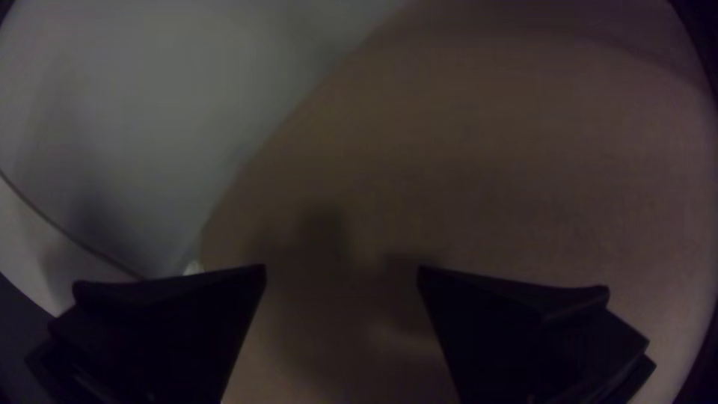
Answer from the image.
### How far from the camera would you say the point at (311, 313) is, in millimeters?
160 millimeters

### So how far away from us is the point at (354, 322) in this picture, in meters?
0.139 meters

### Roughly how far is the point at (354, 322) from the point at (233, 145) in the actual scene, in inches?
23.3 inches

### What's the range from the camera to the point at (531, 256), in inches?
3.9 inches

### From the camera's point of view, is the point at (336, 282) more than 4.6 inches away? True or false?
true

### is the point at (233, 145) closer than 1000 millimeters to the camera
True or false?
true

